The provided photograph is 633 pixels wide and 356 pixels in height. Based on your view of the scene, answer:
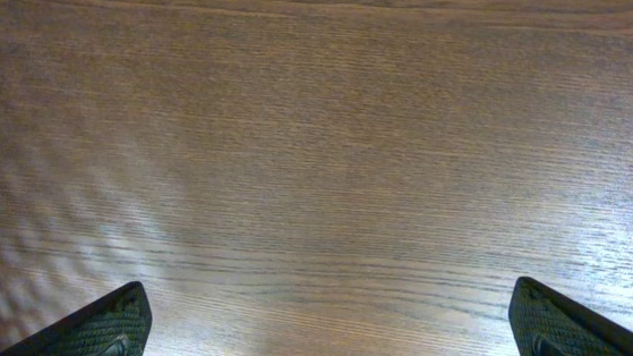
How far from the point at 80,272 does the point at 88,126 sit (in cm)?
11.2

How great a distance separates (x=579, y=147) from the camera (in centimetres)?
17.0

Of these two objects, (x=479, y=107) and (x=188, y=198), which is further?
(x=188, y=198)

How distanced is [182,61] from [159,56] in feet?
0.044

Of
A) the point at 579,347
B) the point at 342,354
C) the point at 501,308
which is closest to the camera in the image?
the point at 579,347

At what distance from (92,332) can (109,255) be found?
0.206 metres

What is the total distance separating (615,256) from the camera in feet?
0.609

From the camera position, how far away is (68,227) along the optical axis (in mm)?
253

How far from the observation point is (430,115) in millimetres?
178

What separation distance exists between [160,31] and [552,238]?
0.760ft

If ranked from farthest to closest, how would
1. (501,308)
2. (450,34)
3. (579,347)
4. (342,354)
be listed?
(342,354)
(501,308)
(450,34)
(579,347)

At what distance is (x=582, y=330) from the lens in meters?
0.067

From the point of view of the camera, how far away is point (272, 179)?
209mm

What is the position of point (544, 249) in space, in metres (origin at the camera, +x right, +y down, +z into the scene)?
(0.123, 0.039, 0.192)

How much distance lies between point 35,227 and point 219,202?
0.461ft

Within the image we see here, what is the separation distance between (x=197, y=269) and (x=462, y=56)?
0.202m

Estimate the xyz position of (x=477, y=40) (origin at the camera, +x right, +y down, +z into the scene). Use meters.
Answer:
(0.073, -0.062, 0.161)

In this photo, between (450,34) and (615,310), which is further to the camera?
(615,310)

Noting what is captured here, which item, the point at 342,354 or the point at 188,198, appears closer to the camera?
the point at 188,198

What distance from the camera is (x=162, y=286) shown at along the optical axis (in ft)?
0.842

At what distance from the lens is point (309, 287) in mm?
232

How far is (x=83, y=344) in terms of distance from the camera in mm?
72

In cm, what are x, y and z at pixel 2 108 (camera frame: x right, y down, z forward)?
(-18.8, -4.2, 22.7)
